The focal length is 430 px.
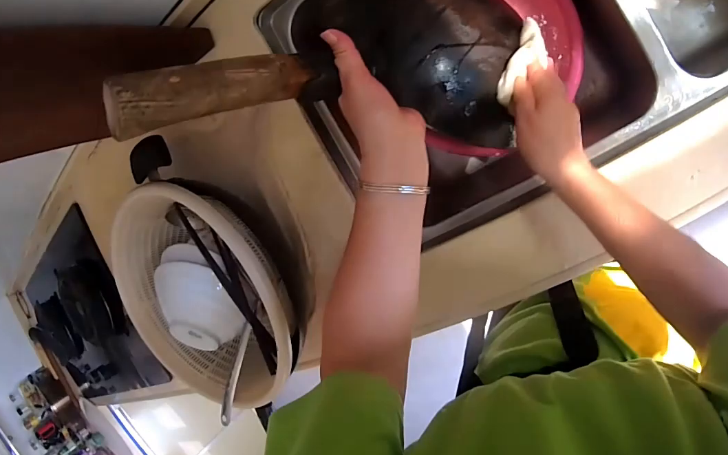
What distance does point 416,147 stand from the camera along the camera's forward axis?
1.110 ft

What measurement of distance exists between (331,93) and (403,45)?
0.083 metres

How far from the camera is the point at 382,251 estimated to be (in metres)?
0.337

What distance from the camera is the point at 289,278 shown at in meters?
0.564

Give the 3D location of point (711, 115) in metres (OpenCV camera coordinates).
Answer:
(0.358, -0.106, 0.318)

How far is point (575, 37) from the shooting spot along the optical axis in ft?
1.475

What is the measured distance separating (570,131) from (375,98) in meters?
0.168

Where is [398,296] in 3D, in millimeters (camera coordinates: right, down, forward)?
(28, 56, 343)

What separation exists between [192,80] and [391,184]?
169mm

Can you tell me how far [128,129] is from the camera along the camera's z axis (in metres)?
0.218

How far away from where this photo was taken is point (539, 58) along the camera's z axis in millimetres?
365

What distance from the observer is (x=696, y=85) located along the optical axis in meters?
0.335

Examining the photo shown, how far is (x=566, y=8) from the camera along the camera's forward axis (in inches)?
17.22

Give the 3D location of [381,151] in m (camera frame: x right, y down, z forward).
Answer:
(0.014, -0.059, 0.326)

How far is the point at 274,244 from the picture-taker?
0.552 meters
